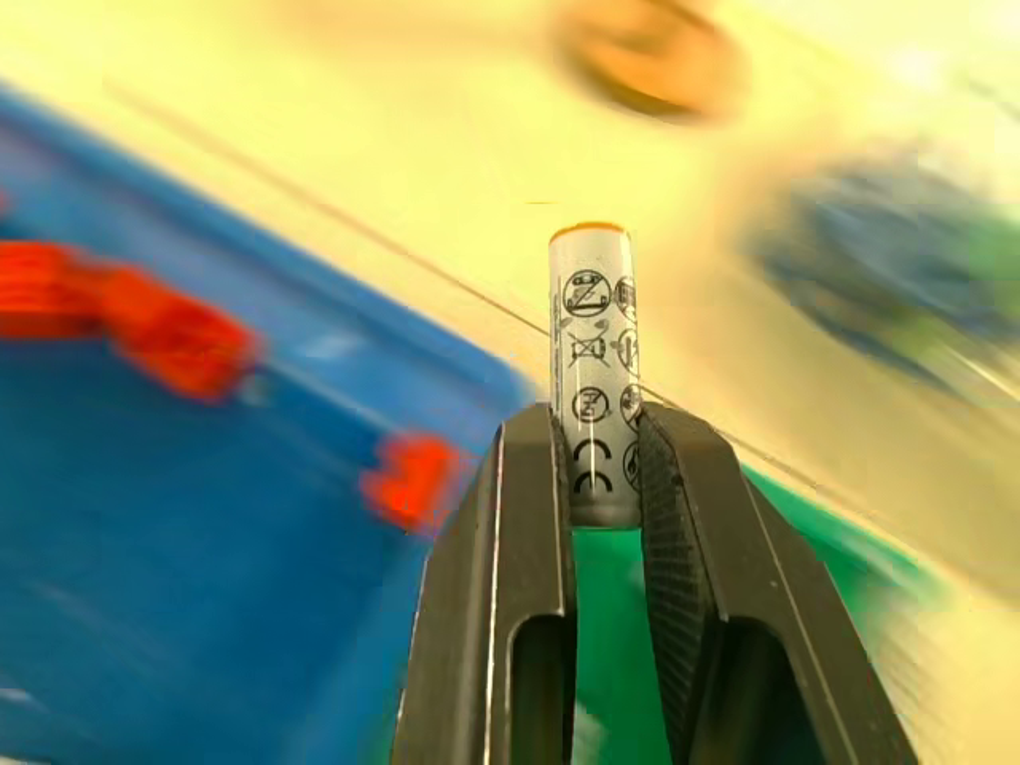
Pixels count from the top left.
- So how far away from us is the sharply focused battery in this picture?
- 0.099 metres
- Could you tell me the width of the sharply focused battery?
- 0.014 metres
